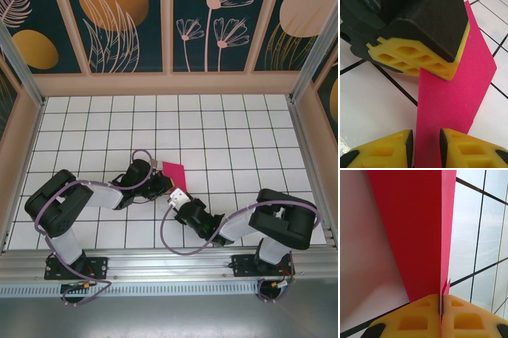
The paper at column 412, row 210 — how much sideways and how much up or down to line up in cm? Roughly is fine. Return JSON. Use signs: + is right and up. Answer: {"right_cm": -2, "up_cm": 4}
What distance along the pointing axis separates the jaws from the paper at column 412, row 210 in cm? Roughly is fine. Return JSON. Answer: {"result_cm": 3}
